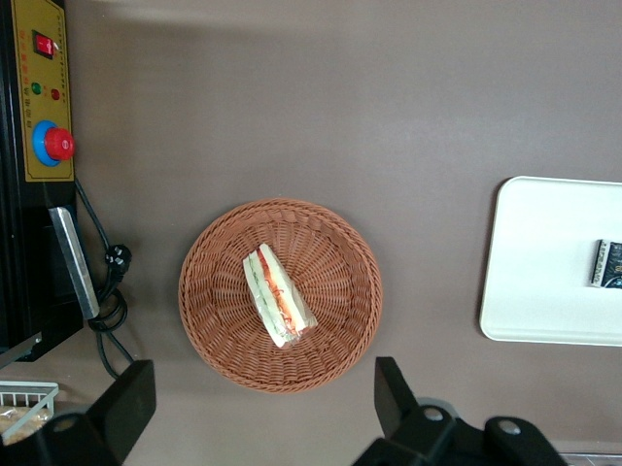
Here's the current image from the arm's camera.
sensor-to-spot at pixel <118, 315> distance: 59.4 cm
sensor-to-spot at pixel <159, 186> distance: 56.4 cm
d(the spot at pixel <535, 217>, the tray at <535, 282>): 10.4 cm
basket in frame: yes
